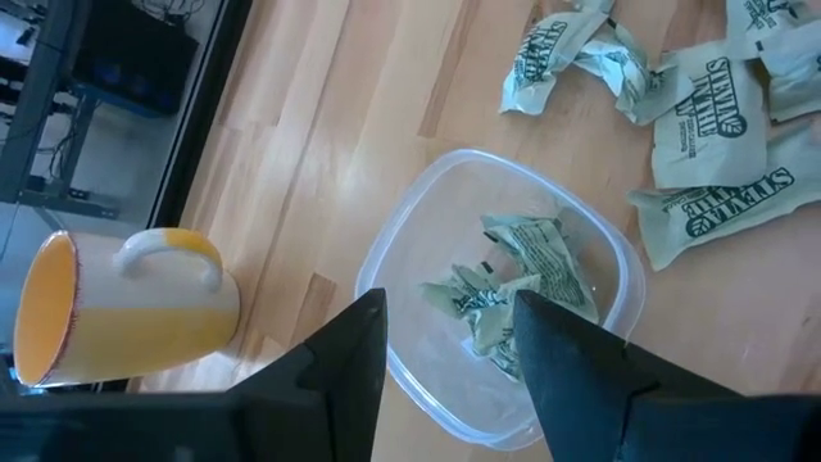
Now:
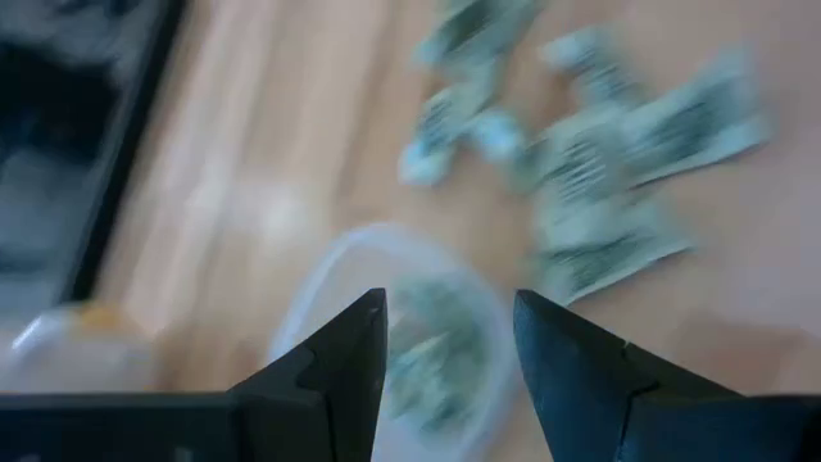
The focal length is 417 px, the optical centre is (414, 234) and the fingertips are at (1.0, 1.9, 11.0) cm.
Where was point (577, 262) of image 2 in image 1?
[701, 204]
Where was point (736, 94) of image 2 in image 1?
out of view
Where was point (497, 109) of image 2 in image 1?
[614, 34]
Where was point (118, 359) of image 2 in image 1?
[196, 285]
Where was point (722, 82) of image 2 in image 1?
out of view
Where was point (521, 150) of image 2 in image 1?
[644, 78]
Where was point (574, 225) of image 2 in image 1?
[701, 162]
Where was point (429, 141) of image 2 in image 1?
[530, 70]
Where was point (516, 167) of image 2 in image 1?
[636, 98]
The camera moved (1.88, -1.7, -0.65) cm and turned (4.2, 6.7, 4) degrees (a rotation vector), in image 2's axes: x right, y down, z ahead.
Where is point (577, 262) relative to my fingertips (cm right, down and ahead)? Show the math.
Same point in image 1: (701, 204)
Lens distortion: small
With the camera's turn undone = (701, 204) rotated by (-4.2, -6.7, -4) degrees = (632, 219)
Parallax in x = 632 − 577 = 55 px
Pixels from centre = 632 − 414 = 218 px
Depth = (focal length × move right − pixels from centre × move ahead) ÷ parallax = (417 × 1.88 − 218 × (-0.65)) ÷ 55 = (783.96 − (-141.7)) ÷ 55 = 925.66 ÷ 55 = 16.8 cm
Right of the camera = (x − centre x) × depth ÷ focal length = (577 − 414) × 16.8 ÷ 417 = 6.6 cm
Down from the camera = (y − centre y) × depth ÷ focal length = (262 − 234) × 16.8 ÷ 417 = 1.1 cm
Offset = (right, down, depth) − fingertips = (6.6, 1.1, 16.8) − (1.0, 1.9, 11.0) = (5.6, -0.8, 5.8) cm
Between the fingers? no
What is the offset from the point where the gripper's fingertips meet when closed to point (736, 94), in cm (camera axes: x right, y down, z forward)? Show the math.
Same point in image 1: out of view, so can't triangulate
Depth by eye ≈ 14.8 cm
Right of the camera ≈ 11.6 cm
Down from the camera ≈ -5.1 cm
Offset = (right, down, depth) − fingertips = (11.6, -5.1, 14.8) − (1.0, 1.9, 11.0) = (10.6, -7.0, 3.8) cm
Between the fingers? no
